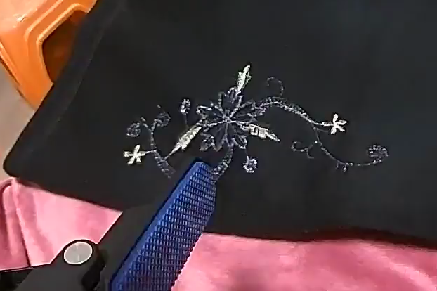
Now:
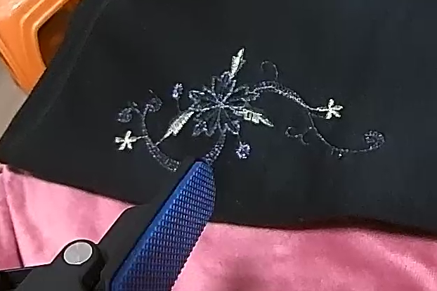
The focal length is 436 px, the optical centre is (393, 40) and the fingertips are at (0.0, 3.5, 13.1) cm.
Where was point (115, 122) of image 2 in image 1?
[124, 137]
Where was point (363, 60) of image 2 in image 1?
[364, 75]
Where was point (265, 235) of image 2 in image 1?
[271, 246]
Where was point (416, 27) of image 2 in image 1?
[416, 43]
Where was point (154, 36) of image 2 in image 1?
[160, 53]
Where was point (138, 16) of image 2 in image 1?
[143, 32]
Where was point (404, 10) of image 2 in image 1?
[404, 26]
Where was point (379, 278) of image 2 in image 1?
[382, 287]
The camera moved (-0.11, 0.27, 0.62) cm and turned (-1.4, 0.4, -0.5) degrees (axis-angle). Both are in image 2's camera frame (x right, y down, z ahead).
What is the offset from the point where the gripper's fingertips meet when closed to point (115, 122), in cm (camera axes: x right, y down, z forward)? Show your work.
In image 1: (124, 137)
Lens distortion: too large to triangulate
Depth ~ 21.1 cm
Right of the camera ~ -16.0 cm
Down from the camera ~ 4.8 cm
Offset = (right, down, depth) - fingertips = (-16.0, 4.8, 21.1) - (0.0, 3.5, 13.1) = (-16.0, 1.3, 8.0) cm
Is that point where the fingertips would close? no
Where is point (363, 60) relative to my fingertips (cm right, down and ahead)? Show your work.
In image 1: (364, 75)
Lens distortion: small
With the camera's turn undone = (364, 75) rotated by (1.4, -0.4, 0.5) degrees = (361, 64)
Shift in y = 64 - 60 = 4 px, too small to triangulate
Depth ~ 23.5 cm
Right of the camera = (x - centre x) * depth / focal length = (363 - 393) * 23.5 / 436 = -1.6 cm
Down from the camera = (y - centre y) * depth / focal length = (60 - 40) * 23.5 / 436 = 1.1 cm
Offset = (right, down, depth) - fingertips = (-1.6, 1.1, 23.5) - (0.0, 3.5, 13.1) = (-1.6, -2.4, 10.4) cm
Is that point where the fingertips would close? no
